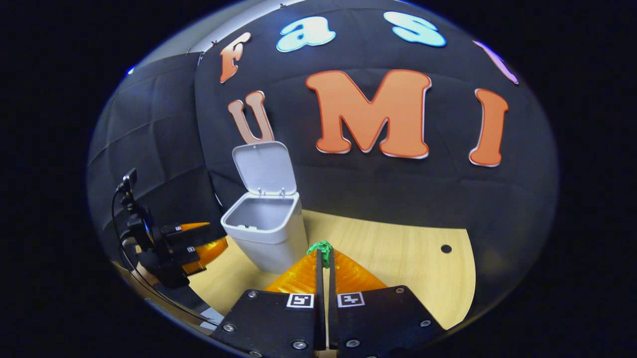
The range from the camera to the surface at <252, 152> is 42.6 centimeters.
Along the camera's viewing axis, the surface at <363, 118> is 39.9 centimeters out.
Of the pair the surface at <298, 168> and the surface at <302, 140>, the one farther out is the surface at <298, 168>.
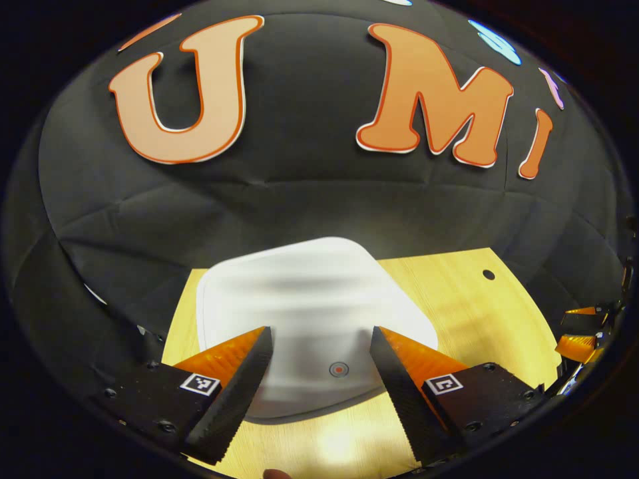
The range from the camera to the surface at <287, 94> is 25.0 centimeters.
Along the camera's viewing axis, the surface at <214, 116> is 25.4 centimeters out.
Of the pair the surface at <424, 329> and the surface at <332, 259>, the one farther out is the surface at <332, 259>.
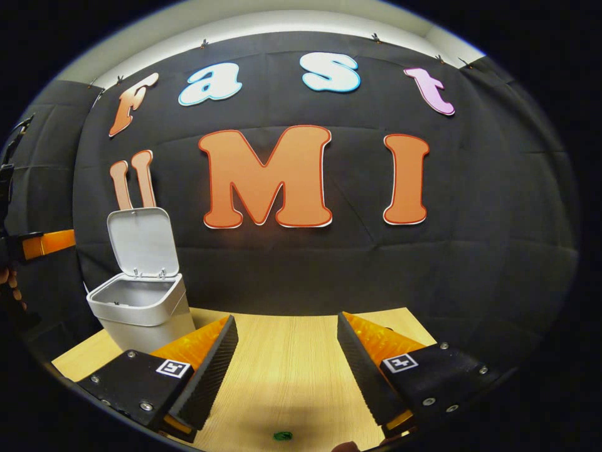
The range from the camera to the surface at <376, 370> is 6.6 centimeters.
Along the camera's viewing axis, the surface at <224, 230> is 55.0 centimeters out.
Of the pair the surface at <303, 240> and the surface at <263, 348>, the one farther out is the surface at <303, 240>.
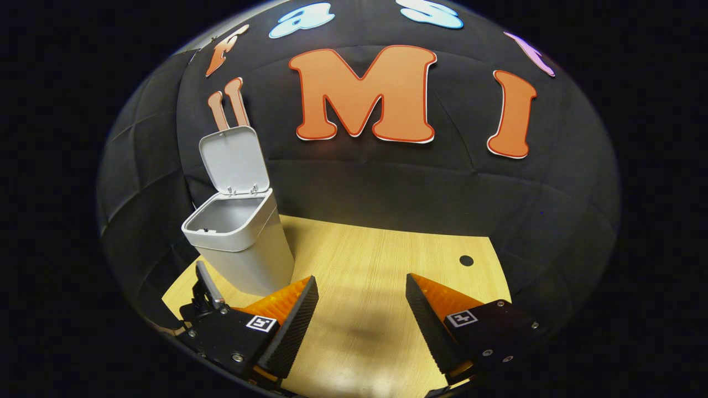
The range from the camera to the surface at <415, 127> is 36.4 centimeters.
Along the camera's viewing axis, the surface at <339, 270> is 52.9 centimeters out.
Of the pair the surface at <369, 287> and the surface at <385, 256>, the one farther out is the surface at <385, 256>.
